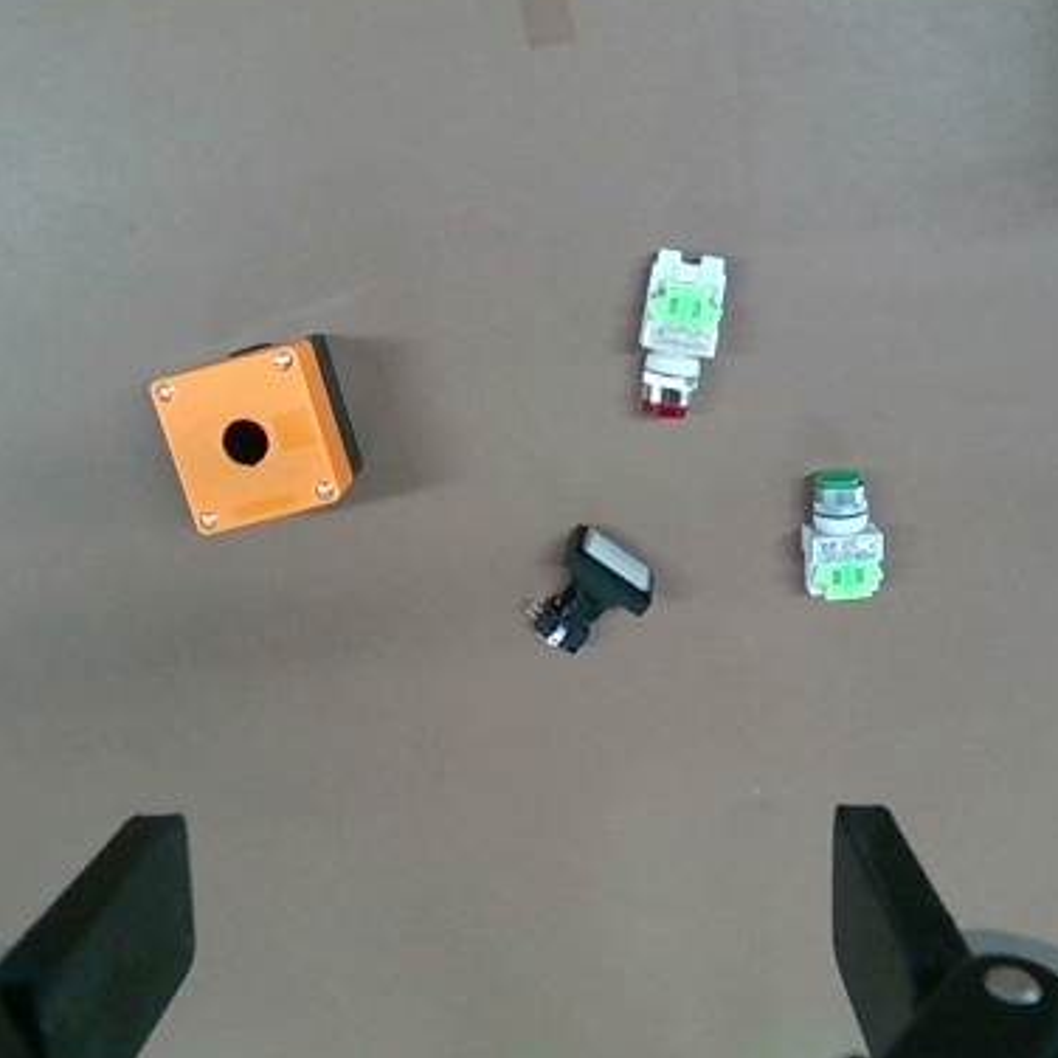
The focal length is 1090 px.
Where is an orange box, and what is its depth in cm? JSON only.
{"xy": [257, 426], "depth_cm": 51.4}
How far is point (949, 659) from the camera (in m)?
0.603
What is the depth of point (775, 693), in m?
0.605
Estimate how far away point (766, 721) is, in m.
0.608
